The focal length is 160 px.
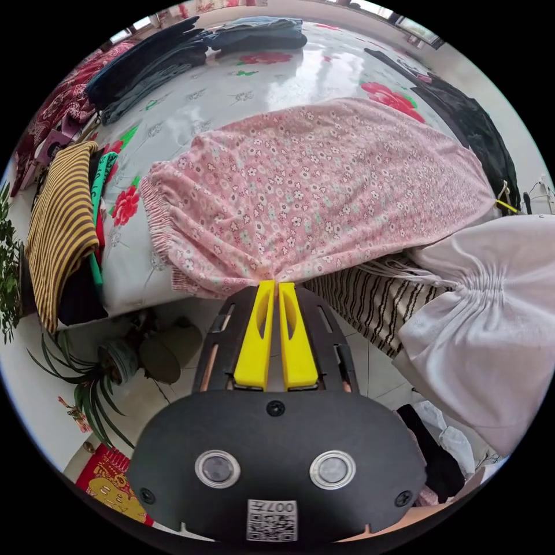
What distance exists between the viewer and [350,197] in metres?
0.234

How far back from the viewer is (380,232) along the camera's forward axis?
0.795 feet

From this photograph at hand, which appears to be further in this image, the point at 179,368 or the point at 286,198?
the point at 179,368

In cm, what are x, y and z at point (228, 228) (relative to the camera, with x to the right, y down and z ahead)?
(-6.6, -6.7, 19.3)

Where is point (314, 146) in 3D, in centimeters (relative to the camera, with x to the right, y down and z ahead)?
(6.2, -24.8, 23.4)

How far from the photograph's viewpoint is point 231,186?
0.198 metres

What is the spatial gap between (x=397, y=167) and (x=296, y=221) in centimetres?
27.3

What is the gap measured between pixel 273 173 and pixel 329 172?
9.6cm

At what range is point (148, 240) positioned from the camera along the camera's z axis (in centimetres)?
23.4

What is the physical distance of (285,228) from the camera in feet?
0.749

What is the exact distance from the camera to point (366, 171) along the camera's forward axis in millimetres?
236

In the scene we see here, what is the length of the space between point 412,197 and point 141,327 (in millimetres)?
1745

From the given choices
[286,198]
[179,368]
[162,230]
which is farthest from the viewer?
[179,368]

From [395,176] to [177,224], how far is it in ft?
1.303

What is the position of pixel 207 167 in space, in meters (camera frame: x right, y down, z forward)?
(-0.100, -0.157, 0.179)

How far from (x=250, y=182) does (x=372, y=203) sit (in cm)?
20.6

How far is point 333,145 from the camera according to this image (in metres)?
0.235

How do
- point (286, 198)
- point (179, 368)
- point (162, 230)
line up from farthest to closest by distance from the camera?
point (179, 368) > point (286, 198) > point (162, 230)

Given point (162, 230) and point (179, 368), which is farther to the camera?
point (179, 368)

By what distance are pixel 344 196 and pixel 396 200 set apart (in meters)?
0.117

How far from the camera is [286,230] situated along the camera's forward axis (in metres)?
0.228

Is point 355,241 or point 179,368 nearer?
point 355,241

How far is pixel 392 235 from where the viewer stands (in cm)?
24.6
